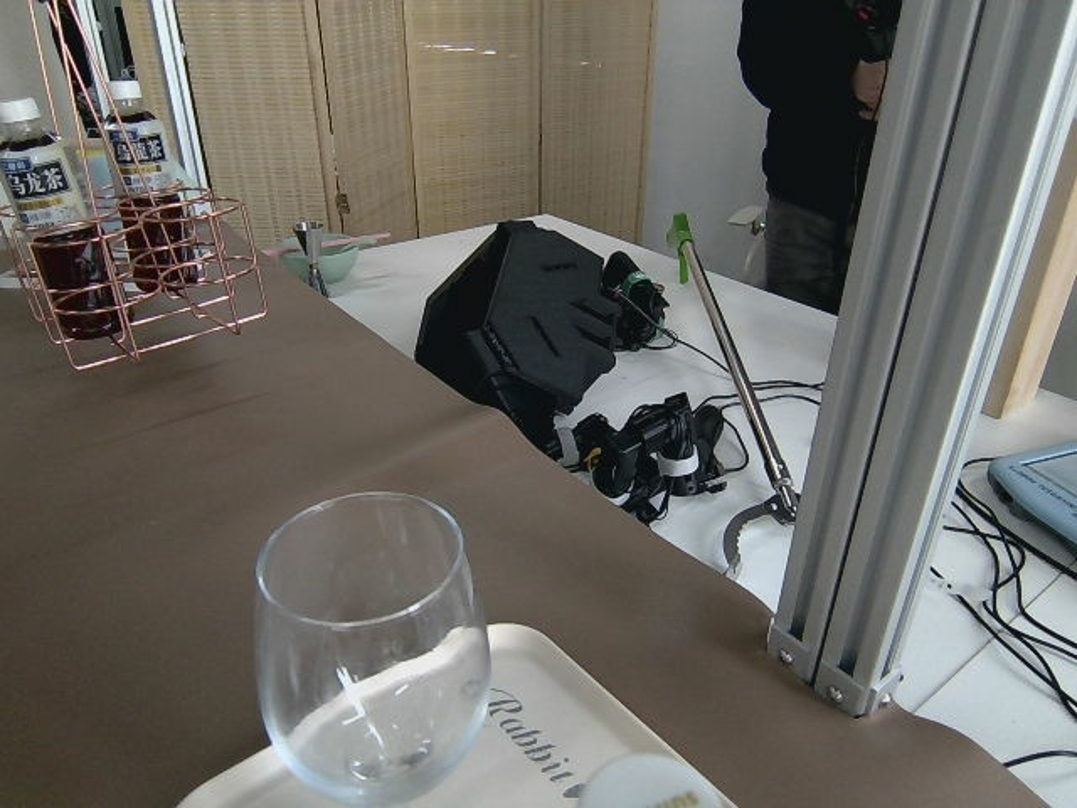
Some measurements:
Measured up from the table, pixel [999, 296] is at 24.0 cm.
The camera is 35.9 cm above the table.
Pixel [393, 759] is 14.4 cm above the table.
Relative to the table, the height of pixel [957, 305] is 23.5 cm.
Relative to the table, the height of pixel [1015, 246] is 26.1 cm.
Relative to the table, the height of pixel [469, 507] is 0.0 cm.
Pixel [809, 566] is 7.4 cm above the table.
